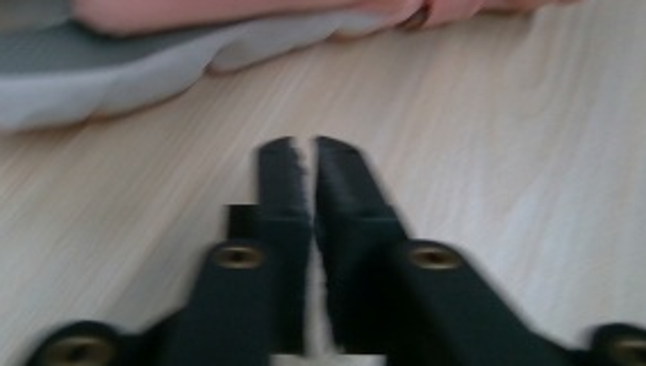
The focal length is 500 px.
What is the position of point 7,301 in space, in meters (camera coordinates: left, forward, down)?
(0.076, 0.113, 0.029)

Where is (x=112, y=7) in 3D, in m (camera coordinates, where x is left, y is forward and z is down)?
(0.053, 0.116, -0.044)

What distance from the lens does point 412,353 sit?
0.07m

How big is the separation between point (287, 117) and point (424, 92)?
4.8cm

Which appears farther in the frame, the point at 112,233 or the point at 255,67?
the point at 255,67

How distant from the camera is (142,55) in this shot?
12.5 centimetres

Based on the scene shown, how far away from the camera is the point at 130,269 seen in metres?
0.12

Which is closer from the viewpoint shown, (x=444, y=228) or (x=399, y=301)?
(x=399, y=301)

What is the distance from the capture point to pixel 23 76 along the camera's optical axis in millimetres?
109

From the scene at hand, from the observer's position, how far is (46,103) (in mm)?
114

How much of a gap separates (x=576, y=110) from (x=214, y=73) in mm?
125

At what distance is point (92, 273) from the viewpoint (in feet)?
0.39

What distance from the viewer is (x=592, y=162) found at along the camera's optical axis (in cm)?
17.2

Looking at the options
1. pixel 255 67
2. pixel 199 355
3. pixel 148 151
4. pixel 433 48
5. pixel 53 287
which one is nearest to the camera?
pixel 199 355

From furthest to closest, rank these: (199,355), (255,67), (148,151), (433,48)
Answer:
1. (433,48)
2. (255,67)
3. (148,151)
4. (199,355)

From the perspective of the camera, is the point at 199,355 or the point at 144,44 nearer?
the point at 199,355

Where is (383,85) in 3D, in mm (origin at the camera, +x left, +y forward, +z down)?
(-20, 166, -33)

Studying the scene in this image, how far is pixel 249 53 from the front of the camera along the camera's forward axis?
0.15 m

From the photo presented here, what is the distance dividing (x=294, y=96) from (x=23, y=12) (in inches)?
3.22

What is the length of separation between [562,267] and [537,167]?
0.03m

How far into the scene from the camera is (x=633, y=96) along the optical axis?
189 mm

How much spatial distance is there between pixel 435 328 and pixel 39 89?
10.4 cm

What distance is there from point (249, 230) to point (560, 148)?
0.417ft
